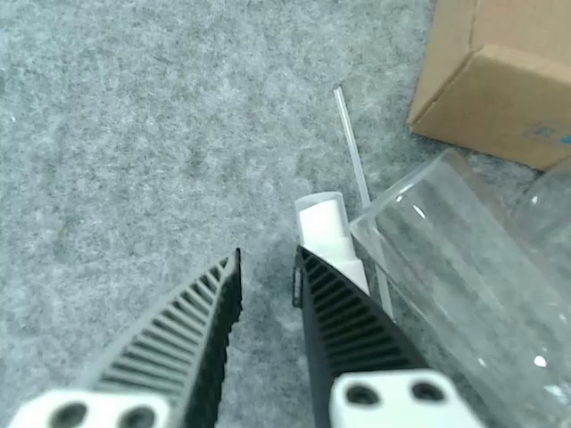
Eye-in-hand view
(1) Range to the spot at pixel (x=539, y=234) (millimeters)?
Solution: 143 mm or so.
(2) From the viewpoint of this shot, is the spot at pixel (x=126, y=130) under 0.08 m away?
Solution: no
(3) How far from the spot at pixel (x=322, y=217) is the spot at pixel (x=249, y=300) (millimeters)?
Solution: Just about 39 mm.
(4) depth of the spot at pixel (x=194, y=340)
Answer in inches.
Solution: Approximately 3.6 in.
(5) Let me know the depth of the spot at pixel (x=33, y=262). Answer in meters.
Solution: It's roughly 0.143 m from the lens.
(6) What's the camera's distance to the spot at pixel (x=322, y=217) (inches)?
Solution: Roughly 5.3 in.
